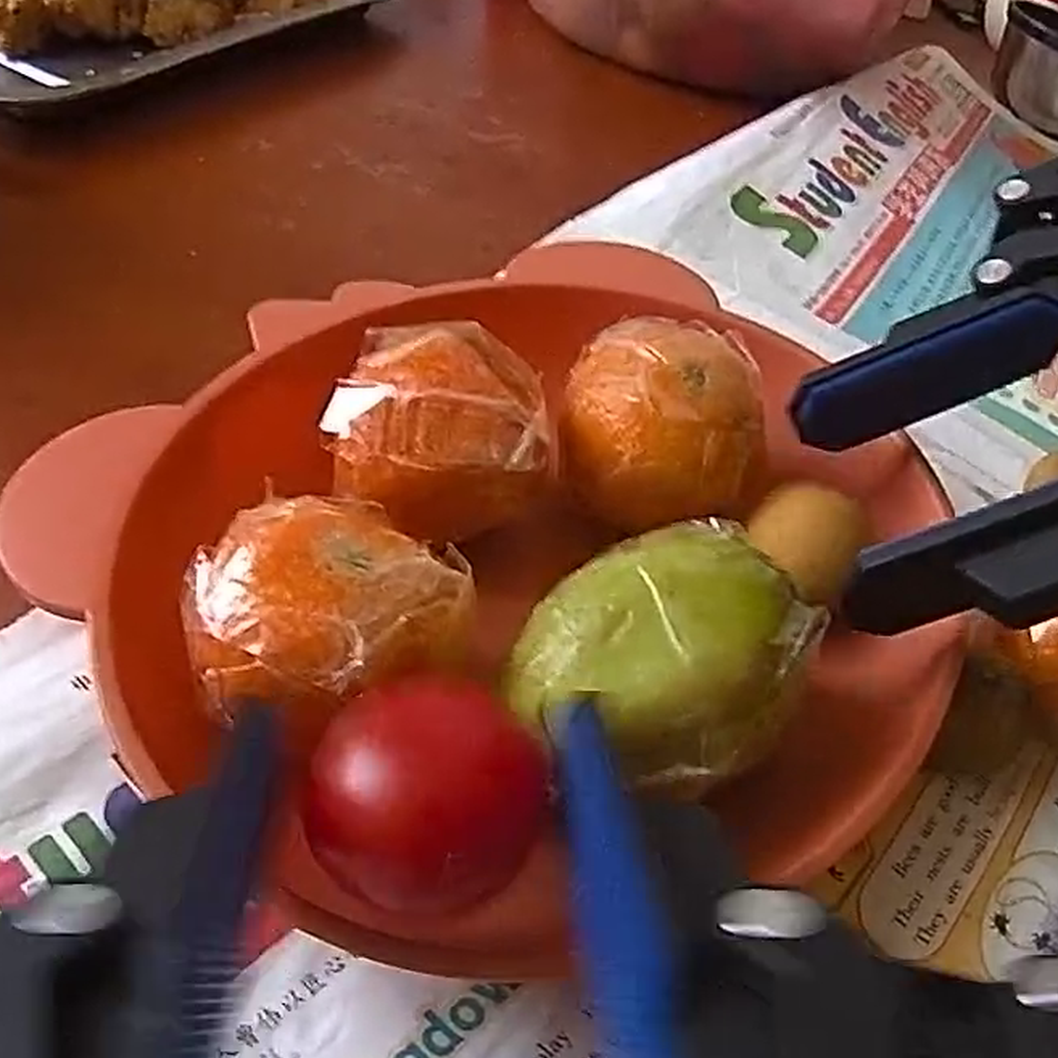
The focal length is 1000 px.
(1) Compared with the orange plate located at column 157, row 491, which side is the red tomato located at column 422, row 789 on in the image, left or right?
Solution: right
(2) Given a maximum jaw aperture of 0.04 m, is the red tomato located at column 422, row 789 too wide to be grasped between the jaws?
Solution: nope
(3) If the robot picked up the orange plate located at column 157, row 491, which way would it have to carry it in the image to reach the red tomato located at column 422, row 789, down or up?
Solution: down
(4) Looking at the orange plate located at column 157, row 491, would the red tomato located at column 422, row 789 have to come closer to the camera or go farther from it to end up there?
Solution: farther
